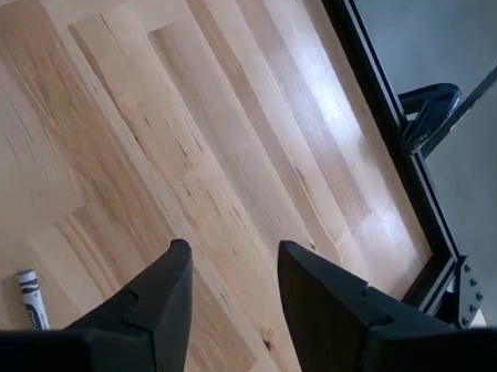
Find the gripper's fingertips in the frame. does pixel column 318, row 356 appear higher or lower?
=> Lower.
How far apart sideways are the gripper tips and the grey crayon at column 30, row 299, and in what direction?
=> 0.11 meters left.
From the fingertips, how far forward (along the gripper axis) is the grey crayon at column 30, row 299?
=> Approximately 0.07 meters.
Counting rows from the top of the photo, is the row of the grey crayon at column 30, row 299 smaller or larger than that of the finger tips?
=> Larger.
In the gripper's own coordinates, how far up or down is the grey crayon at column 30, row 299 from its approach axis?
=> 0.07 meters down.
